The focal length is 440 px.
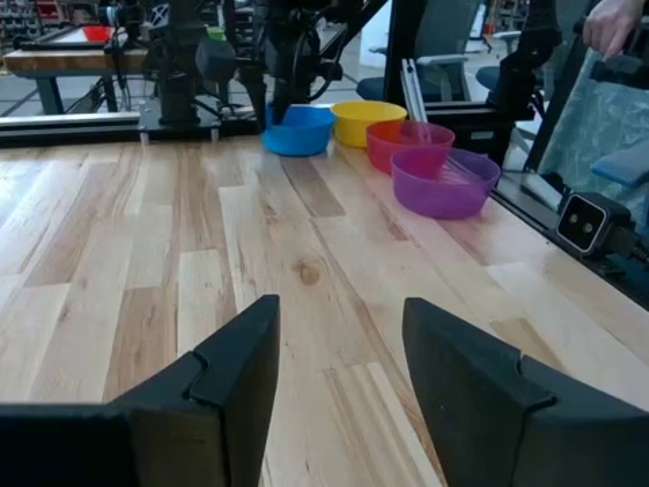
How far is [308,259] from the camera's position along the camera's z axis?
406mm

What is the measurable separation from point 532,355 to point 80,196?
0.496 metres

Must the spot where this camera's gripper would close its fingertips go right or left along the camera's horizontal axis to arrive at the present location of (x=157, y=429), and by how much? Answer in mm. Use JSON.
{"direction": "left", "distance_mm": 20}

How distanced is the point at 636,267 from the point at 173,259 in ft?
1.328

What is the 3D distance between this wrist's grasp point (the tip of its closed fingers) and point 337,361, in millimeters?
197

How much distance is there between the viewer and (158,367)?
28.5cm

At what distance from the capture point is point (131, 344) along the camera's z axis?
11.89 inches

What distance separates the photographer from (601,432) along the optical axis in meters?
0.046

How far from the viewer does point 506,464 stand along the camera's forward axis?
0.064m

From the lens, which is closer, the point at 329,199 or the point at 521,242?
the point at 521,242

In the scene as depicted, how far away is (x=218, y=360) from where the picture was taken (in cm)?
7.1

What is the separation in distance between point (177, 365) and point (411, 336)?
0.171 feet

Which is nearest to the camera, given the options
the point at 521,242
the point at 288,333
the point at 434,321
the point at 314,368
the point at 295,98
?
the point at 434,321

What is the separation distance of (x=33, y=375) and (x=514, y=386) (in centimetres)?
30.7

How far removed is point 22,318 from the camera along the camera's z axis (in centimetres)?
31.9

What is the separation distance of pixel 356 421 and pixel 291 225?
24.4 centimetres

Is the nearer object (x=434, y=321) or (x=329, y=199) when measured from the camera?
(x=434, y=321)

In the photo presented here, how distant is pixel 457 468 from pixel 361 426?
0.612 feet

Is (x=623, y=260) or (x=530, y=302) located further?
(x=623, y=260)

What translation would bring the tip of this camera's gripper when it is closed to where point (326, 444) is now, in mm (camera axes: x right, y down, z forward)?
(-4, 92, 133)

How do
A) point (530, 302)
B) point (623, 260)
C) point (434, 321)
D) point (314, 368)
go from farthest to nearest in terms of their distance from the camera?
1. point (623, 260)
2. point (530, 302)
3. point (314, 368)
4. point (434, 321)

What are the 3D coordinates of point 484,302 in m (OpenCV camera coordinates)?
(0.129, 0.048, 0.358)

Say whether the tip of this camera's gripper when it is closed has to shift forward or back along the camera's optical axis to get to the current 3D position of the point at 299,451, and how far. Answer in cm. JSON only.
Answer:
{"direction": "forward", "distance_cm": 12.8}

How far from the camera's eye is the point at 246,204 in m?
0.499

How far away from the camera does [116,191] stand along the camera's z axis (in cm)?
52.1

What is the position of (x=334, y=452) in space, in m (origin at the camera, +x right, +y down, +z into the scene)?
(0.005, 0.115, 0.239)

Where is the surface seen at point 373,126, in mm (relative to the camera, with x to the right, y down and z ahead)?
(67, -161, 609)
